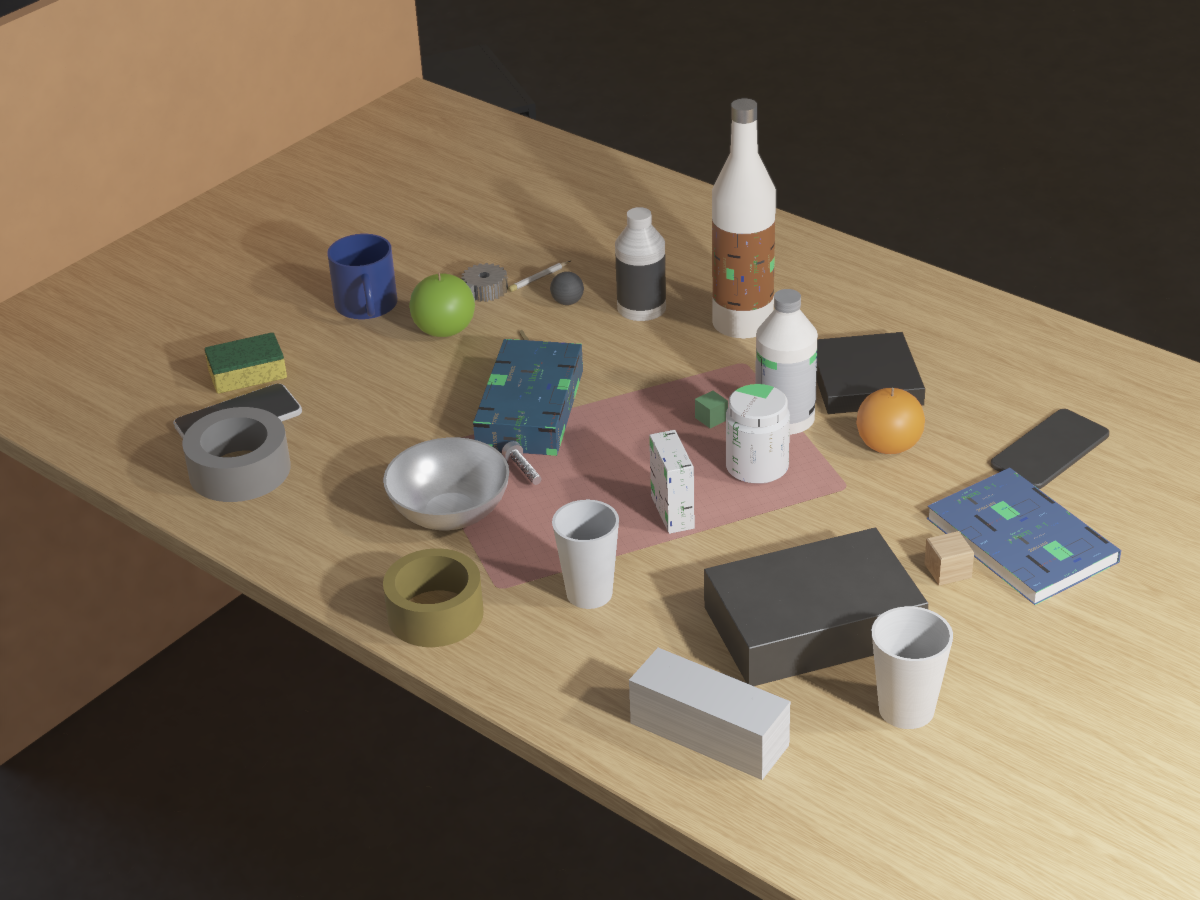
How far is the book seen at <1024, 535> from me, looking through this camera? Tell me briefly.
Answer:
About 2.14m from the camera.
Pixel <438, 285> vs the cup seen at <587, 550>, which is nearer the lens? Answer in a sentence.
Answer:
Pretty sure it's the cup seen at <587, 550>.
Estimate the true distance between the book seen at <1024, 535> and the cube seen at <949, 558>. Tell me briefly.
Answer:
Best guess: 0.11m.
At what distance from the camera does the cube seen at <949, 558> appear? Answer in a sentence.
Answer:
That's 2.08m.
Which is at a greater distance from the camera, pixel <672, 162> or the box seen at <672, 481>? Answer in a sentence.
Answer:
The farther one is pixel <672, 162>.
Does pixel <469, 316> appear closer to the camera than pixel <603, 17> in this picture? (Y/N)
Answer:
Y
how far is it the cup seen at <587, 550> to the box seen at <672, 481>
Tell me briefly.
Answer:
0.16m
